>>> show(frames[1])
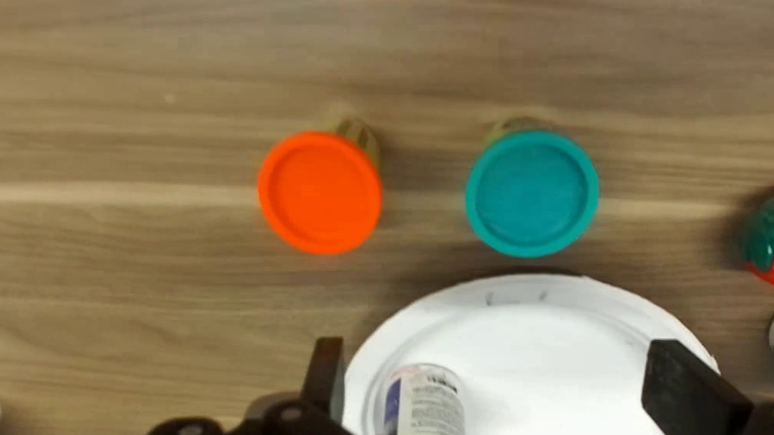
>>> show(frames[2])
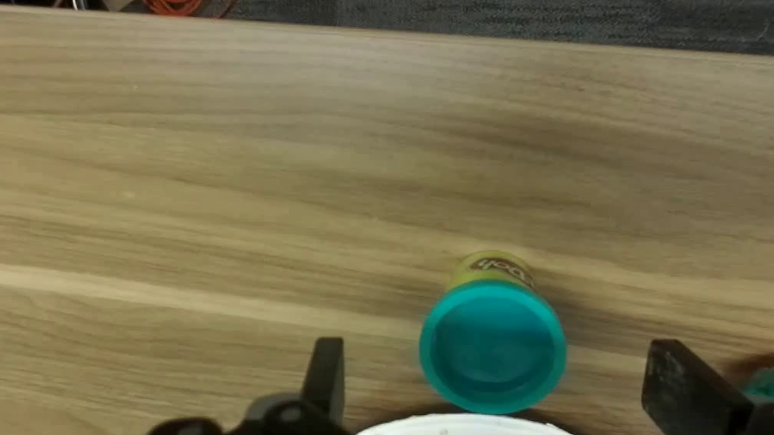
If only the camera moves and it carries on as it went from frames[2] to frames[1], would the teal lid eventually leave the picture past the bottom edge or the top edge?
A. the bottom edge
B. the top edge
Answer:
B
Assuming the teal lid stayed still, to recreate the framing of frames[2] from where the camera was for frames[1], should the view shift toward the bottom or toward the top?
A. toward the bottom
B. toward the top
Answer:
B
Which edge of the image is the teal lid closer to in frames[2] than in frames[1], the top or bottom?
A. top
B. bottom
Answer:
B
